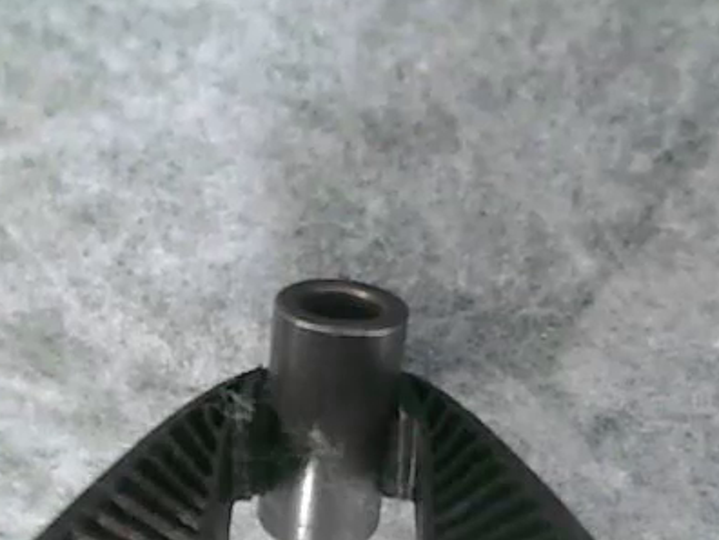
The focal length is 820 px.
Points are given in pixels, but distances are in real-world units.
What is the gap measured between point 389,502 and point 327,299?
0.044m

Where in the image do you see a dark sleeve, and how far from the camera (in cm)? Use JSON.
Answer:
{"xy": [333, 384], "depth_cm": 10.8}

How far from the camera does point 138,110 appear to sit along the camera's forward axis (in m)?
0.116

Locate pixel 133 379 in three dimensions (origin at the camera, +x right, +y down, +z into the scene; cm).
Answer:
(-3.7, 1.8, 13.5)

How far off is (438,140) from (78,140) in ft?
0.168

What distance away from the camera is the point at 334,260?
0.124 m

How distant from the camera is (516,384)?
13.2cm

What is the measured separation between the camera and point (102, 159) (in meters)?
0.119

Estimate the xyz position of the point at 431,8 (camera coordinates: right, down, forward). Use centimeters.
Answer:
(0.9, -3.5, 10.8)

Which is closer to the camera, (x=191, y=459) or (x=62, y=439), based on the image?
(x=191, y=459)

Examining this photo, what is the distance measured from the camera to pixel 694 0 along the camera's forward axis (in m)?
0.106

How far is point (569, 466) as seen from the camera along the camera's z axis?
13.8 centimetres

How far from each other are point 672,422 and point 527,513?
0.159 ft

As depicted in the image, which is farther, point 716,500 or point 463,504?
point 716,500

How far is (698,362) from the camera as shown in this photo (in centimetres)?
12.8

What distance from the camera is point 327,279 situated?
0.125 meters

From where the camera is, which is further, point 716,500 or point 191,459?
point 716,500

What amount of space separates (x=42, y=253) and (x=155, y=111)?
0.097ft
